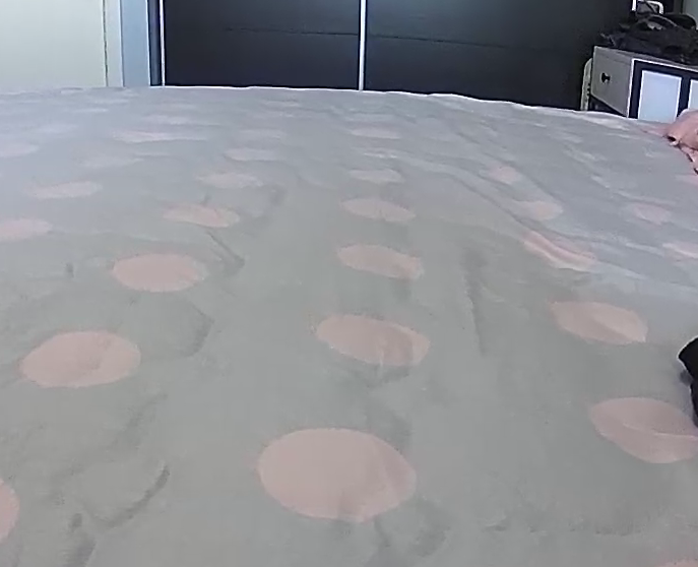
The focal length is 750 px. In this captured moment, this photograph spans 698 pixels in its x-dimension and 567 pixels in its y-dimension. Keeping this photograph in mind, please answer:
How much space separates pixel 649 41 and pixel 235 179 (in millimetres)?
1757

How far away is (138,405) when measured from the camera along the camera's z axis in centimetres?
39.1

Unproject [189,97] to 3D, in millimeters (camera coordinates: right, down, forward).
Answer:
(-309, -381, 1486)

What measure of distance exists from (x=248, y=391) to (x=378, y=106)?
1110mm

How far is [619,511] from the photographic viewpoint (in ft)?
1.090

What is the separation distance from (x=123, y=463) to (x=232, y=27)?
2422mm

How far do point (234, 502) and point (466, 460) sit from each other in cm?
11.7

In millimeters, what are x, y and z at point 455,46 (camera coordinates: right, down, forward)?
(368, -808, 2491)

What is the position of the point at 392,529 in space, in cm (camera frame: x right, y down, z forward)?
(2.0, 10.4, 31.3)

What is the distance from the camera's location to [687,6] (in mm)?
2335

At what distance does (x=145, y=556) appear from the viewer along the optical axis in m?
0.286

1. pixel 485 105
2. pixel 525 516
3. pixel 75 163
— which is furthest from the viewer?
pixel 485 105

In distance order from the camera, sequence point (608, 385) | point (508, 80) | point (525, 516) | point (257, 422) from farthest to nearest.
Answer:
point (508, 80) → point (608, 385) → point (257, 422) → point (525, 516)

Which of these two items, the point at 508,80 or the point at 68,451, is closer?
the point at 68,451

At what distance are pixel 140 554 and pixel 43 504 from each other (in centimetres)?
5.7

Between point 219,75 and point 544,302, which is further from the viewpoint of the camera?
point 219,75

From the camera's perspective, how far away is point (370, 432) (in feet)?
1.256

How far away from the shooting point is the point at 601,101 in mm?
2041

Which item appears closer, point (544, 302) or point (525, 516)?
point (525, 516)

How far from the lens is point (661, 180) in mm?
1063

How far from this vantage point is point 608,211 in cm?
84.6

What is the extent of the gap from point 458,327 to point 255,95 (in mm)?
1113

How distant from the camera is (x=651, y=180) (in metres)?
1.044
